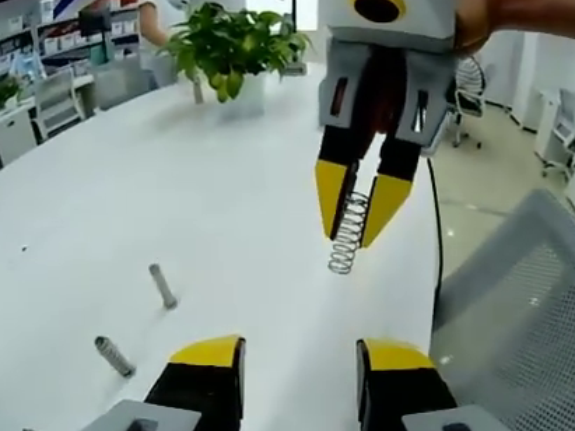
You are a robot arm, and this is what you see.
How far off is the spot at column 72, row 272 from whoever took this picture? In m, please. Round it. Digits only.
0.32
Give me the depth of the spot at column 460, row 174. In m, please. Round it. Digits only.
2.16
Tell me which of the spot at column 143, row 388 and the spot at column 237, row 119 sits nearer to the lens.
spot at column 143, row 388
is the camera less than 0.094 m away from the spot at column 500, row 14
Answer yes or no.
no
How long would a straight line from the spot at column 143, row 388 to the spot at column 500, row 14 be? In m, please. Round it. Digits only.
0.44
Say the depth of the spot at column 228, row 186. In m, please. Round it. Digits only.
0.49
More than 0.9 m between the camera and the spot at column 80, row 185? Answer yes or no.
no
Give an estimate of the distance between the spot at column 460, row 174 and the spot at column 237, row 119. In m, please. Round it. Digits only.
2.11
